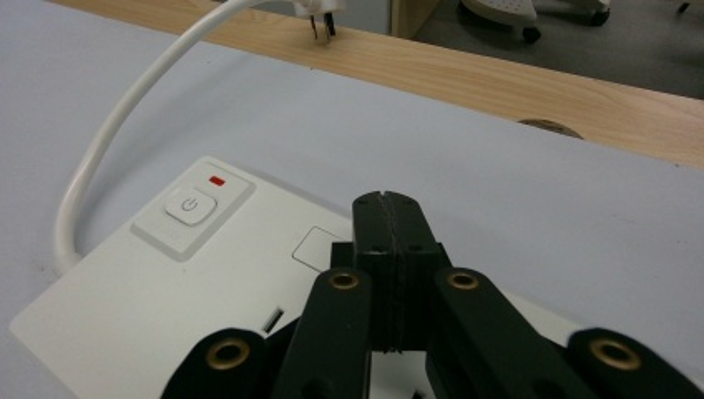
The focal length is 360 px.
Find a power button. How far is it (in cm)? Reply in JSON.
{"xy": [191, 205], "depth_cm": 12.9}
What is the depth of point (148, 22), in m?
0.328
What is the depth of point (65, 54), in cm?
25.8
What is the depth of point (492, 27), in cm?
149.6
